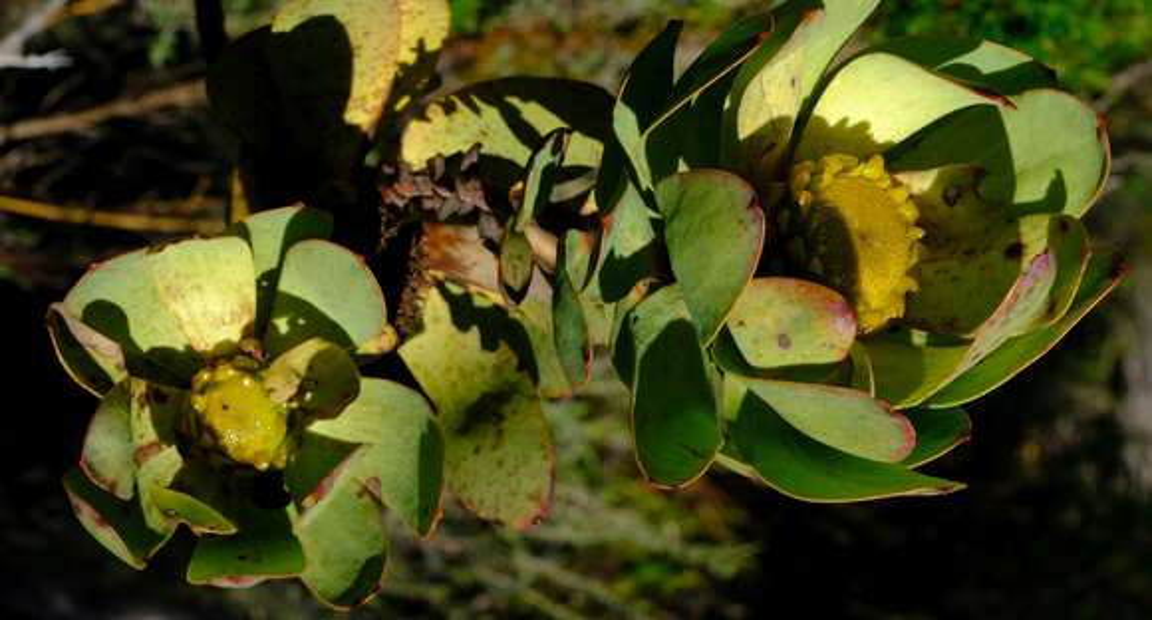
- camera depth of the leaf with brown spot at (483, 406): 14.3 inches
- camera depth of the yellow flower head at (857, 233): 13.5 inches
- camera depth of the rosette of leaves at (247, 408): 13.5 inches
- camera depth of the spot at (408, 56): 14.8 inches
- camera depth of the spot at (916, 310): 13.9 inches
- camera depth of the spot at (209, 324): 13.6 inches
